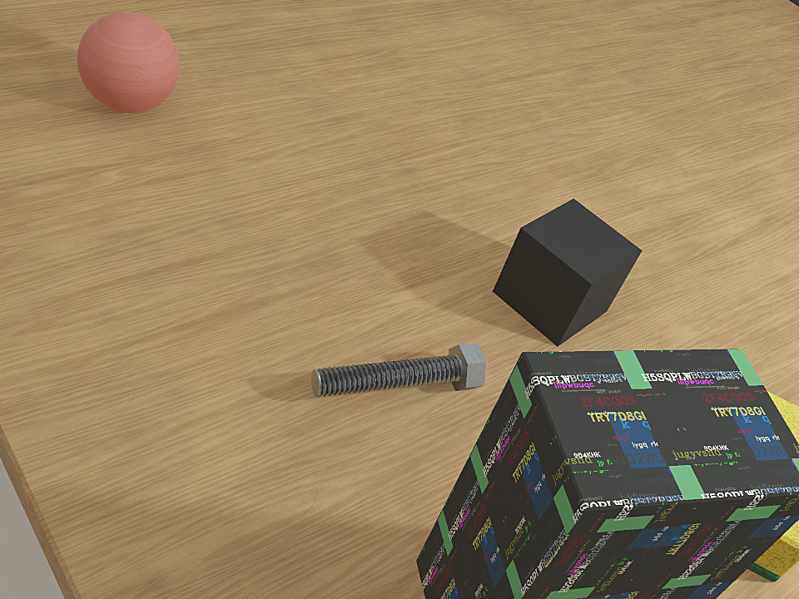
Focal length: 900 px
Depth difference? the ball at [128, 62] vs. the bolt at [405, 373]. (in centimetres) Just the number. 8.2
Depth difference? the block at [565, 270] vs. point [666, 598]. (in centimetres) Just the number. 17.7
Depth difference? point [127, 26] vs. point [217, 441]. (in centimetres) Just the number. 12.4
